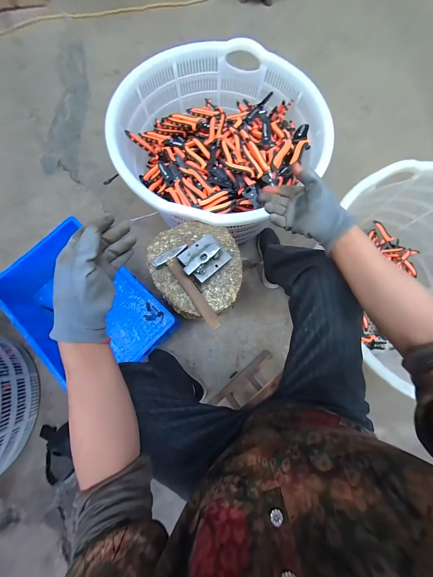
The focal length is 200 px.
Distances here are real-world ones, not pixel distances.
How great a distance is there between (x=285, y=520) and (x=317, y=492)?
1.71 inches

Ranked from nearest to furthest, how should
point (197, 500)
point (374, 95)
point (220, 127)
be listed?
point (197, 500)
point (220, 127)
point (374, 95)

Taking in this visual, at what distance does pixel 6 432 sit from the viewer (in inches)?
22.58

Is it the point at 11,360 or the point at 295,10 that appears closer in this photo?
the point at 11,360

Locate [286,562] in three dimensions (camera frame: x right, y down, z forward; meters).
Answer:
(0.056, 0.220, 0.161)

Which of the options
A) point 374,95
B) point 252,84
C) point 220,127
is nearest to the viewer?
point 220,127

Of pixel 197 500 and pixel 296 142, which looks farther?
pixel 296 142

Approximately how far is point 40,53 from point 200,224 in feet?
5.218

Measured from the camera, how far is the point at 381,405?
0.429 meters

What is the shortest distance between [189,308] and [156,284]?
0.097 m

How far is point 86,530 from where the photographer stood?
8.20 inches

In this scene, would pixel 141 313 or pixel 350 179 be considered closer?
pixel 141 313

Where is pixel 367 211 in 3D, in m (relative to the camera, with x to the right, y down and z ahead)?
(0.549, -0.279, 0.728)

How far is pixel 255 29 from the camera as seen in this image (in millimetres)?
1129

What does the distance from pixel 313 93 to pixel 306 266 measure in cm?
61.1

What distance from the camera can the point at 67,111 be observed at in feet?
3.365

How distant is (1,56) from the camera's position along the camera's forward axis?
1094mm

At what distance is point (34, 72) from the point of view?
1.122 meters

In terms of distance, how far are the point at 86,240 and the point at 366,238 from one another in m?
0.369

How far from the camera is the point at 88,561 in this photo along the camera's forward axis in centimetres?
18.5

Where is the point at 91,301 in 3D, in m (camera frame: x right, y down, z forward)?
(-0.152, 0.016, 0.244)

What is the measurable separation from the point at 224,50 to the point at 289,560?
111.7cm

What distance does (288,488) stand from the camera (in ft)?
0.688
